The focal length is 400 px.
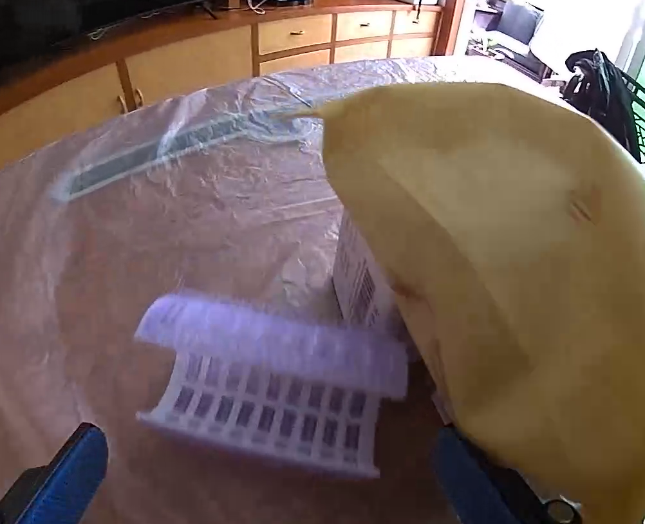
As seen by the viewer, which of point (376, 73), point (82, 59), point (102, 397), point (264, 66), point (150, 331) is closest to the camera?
point (150, 331)

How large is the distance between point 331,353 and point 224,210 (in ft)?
0.34

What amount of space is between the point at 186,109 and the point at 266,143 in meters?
0.07

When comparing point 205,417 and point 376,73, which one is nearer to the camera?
point 205,417

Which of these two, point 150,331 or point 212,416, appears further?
point 212,416

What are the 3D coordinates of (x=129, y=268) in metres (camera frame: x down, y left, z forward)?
(0.001, 0.080, 0.152)

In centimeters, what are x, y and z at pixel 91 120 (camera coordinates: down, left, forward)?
(-56.5, 83.1, 123.4)

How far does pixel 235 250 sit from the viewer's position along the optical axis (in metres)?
0.16

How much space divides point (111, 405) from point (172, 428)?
0.95 inches

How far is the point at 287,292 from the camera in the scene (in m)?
0.15

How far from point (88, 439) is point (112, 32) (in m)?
1.80

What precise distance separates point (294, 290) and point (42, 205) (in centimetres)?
14.8

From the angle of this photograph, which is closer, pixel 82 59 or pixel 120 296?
pixel 120 296

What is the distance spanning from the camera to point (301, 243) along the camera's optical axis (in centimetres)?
17.0

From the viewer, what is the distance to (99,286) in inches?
5.68

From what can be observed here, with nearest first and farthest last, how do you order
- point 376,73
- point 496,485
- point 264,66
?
point 496,485, point 376,73, point 264,66

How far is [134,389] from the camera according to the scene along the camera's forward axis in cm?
11.8

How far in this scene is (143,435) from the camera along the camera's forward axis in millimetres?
108

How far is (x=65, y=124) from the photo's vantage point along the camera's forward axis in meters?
1.17

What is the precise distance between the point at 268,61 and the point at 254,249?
5.747 feet

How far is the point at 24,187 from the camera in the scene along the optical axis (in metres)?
0.18

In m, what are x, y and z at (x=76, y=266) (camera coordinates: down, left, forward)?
(-0.001, 0.107, 0.150)

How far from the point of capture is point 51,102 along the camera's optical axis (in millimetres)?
1072
